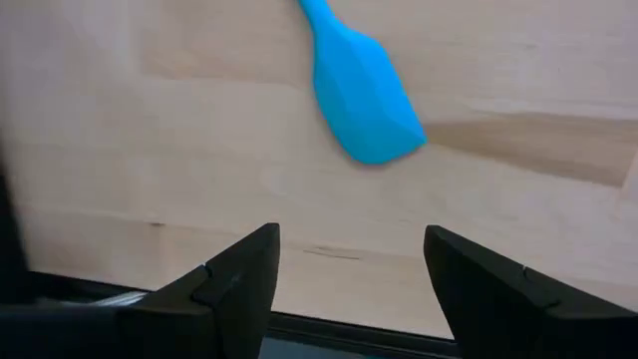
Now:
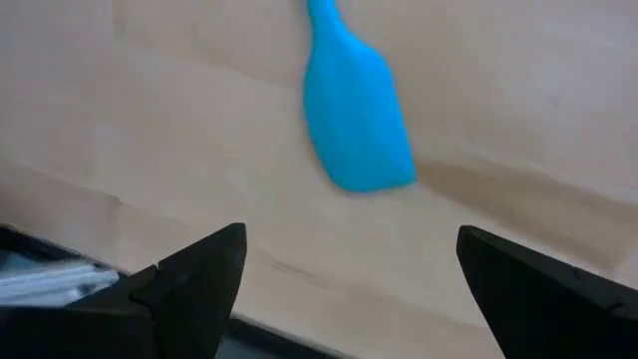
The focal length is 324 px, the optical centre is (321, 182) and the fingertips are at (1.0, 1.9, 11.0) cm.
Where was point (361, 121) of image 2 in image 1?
[369, 100]
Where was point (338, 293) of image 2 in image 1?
[371, 264]
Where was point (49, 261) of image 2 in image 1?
[106, 297]
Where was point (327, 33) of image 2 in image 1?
[326, 30]
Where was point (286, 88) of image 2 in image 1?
[299, 87]
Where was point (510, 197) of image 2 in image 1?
[512, 138]
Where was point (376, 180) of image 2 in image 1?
[391, 150]
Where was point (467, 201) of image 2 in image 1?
[475, 150]
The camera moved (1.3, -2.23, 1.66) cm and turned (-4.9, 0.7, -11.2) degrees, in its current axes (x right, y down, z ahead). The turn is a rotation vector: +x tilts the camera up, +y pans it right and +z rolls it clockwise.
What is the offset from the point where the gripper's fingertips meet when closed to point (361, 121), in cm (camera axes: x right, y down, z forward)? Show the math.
In image 1: (369, 100)
Lens distortion: small
Without the rotation = (369, 100) rotated by (4.9, -0.7, 11.2) degrees = (384, 81)
Parallax in y = 81 - 121 = -40 px
Pixels from centre = 81 - 182 = -101 px
Depth = (focal length * move down - pixels from centre * move ahead) / parallax = (324 * (-2.23) - (-101) * 1.66) / (-40) = (-722.52 - (-167.66)) / (-40) = -554.86 / (-40) = 13.9 cm
Right of the camera = (x - centre x) * depth / focal length = (361 - 321) * 13.9 / 324 = 1.7 cm
Down from the camera = (y - centre y) * depth / focal length = (121 - 182) * 13.9 / 324 = -2.6 cm
From the fingertips = (right, down, depth) - fingertips = (1.7, -2.6, 13.9) - (1.0, 1.9, 11.0) = (0.7, -4.5, 2.9) cm
Between the fingers? no
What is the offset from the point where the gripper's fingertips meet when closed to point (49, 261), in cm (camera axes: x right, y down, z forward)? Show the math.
In image 1: (106, 297)
Lens distortion: small
Without the rotation = (106, 297) rotated by (4.9, -0.7, 11.2) degrees = (89, 224)
Parallax in x = 89 - 49 = 40 px
Pixels from centre = 89 - 321 = -232 px
Depth = (focal length * move right - pixels from centre * move ahead) / parallax = (324 * 1.3 - (-232) * 1.66) / 40 = (421.2 - (-385.12)) / 40 = 806.32 / 40 = 20.2 cm
Right of the camera ~ -17.2 cm
Down from the camera ~ 5.0 cm
From the fingertips = (right, down, depth) - fingertips = (-17.2, 5.0, 20.2) - (1.0, 1.9, 11.0) = (-18.2, 3.1, 9.2) cm
Between the fingers? no
